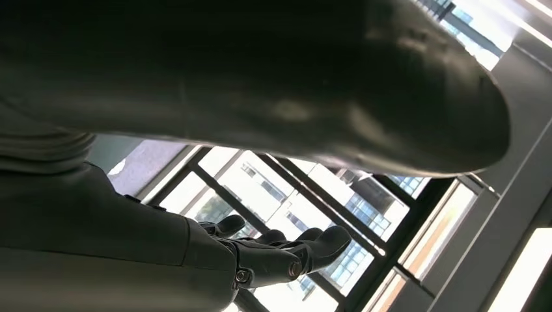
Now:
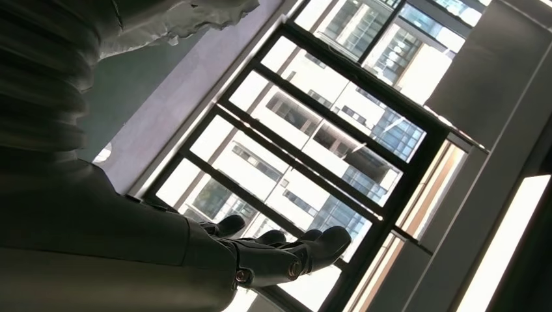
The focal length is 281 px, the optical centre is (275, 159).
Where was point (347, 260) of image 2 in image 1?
[345, 293]
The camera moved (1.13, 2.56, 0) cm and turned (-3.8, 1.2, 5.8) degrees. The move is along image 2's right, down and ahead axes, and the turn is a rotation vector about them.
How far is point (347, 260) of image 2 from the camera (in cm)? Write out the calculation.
Same point in image 1: (345, 293)
Lens distortion: small
With the camera's turn undone = (345, 293) rotated by (3.8, -1.2, -5.8) degrees = (349, 263)
Disparity in y = 263 − 260 = 3 px, too small to triangulate
Depth ≈ 232.6 cm
